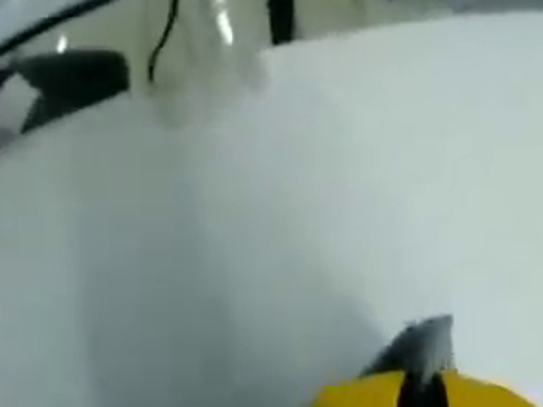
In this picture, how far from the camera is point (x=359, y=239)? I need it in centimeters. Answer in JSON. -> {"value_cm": 24.4}
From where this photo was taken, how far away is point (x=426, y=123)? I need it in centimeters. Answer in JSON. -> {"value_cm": 29.3}
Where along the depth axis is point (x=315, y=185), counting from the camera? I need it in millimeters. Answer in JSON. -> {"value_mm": 271}
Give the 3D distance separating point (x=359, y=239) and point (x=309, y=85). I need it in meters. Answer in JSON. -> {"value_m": 0.150}
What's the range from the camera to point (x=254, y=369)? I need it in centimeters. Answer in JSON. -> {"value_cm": 20.8}
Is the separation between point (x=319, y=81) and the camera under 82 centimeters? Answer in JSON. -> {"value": true}
